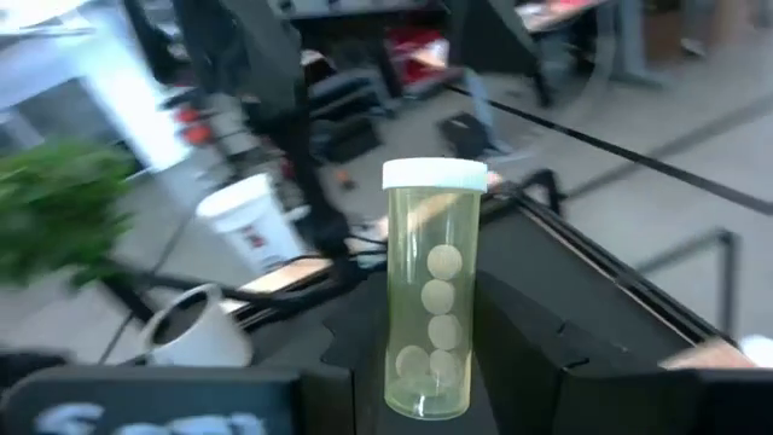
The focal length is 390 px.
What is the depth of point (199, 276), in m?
2.921
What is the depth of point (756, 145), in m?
1.865
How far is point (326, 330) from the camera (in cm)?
7.0
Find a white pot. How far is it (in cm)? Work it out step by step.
Position in the image: (213, 344)
Opposite edges: (146, 325), (237, 325)
Size in pixels = 237 − 146 = 91 px
Actual size ≈ 14.4 cm
Depth = focal length × actual size ÷ size in pixels = 390 × 14.4 ÷ 91 = 61.7 cm
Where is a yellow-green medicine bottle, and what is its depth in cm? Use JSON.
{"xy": [436, 186], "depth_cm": 9.2}
